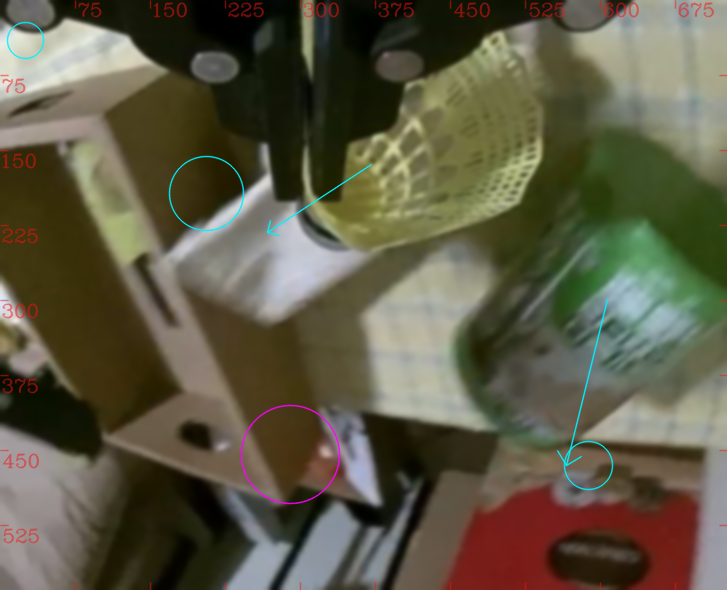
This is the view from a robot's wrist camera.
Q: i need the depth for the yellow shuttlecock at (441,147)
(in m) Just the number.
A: 0.148
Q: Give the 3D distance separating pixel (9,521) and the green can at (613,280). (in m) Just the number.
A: 1.223
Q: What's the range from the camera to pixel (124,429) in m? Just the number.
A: 0.579
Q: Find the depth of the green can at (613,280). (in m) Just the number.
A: 0.224
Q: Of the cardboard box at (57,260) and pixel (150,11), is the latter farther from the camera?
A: No.
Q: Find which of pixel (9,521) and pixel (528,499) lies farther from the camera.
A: pixel (9,521)
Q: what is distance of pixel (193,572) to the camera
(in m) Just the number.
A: 1.121
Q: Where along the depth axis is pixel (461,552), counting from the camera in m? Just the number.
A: 0.620
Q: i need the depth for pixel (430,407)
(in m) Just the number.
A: 0.468
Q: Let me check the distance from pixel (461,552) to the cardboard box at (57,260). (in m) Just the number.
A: 0.527
